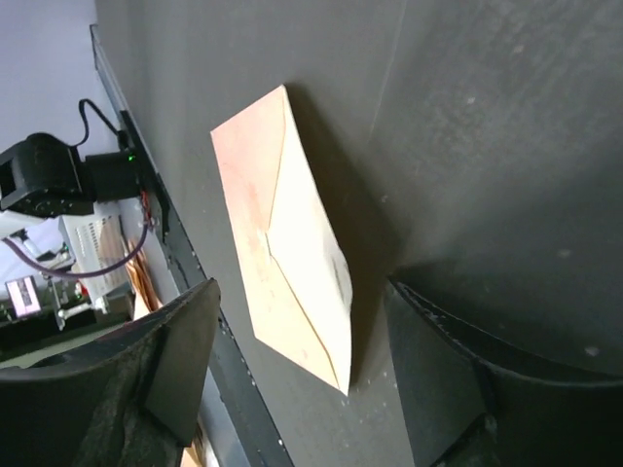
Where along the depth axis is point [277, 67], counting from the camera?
183 millimeters.
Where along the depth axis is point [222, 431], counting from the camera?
472 millimeters.
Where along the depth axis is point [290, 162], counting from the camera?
194 millimeters.
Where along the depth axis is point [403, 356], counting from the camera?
119 millimeters.
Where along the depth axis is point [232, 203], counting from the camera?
277 millimeters.
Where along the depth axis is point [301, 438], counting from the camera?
272 millimeters.
